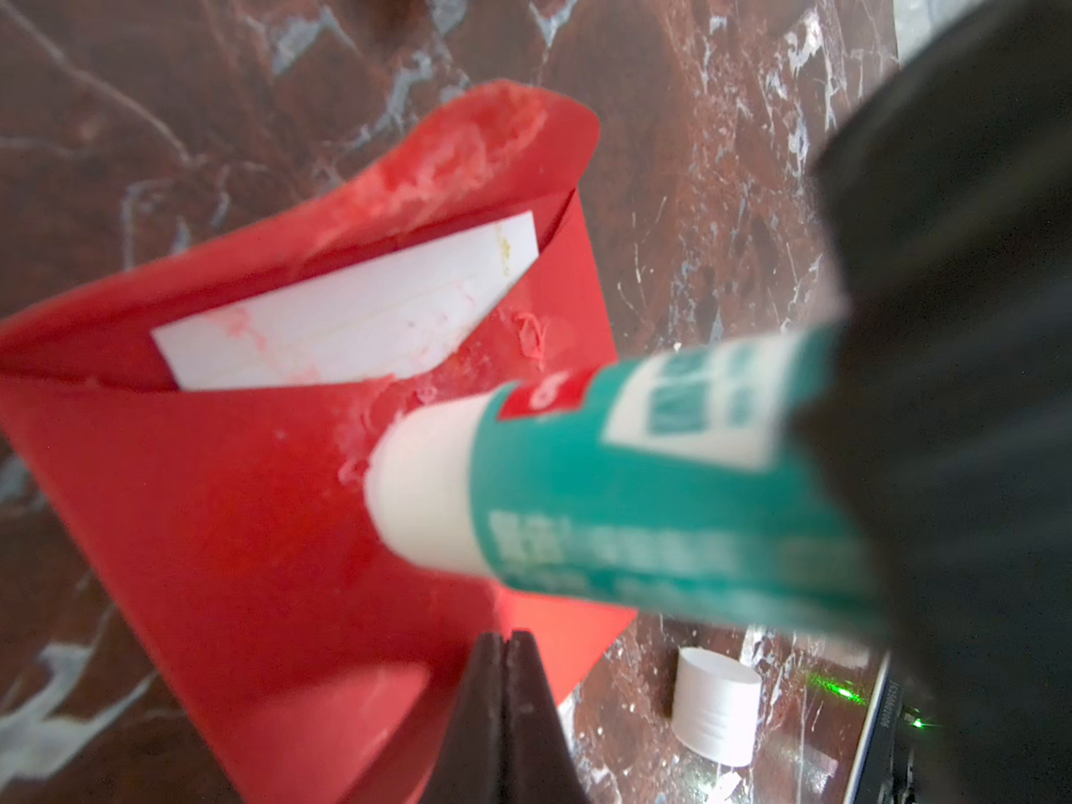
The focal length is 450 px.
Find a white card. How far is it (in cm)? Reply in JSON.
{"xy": [352, 314], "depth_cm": 7.8}
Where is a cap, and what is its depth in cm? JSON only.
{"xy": [715, 711], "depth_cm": 13.2}
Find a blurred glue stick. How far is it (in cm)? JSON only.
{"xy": [595, 480], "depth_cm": 3.7}
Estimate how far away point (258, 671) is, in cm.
7.0
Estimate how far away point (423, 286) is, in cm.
8.6
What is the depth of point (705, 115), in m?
0.156
